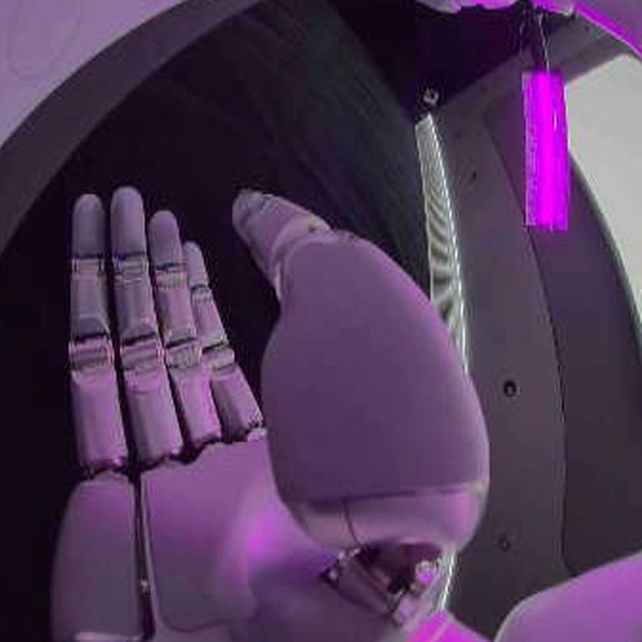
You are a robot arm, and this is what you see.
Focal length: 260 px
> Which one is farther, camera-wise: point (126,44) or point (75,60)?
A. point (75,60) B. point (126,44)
B
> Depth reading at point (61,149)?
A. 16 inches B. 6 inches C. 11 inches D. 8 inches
B
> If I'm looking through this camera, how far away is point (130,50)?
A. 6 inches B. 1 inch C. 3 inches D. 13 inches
A
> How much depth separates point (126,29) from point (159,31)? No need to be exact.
2 inches.
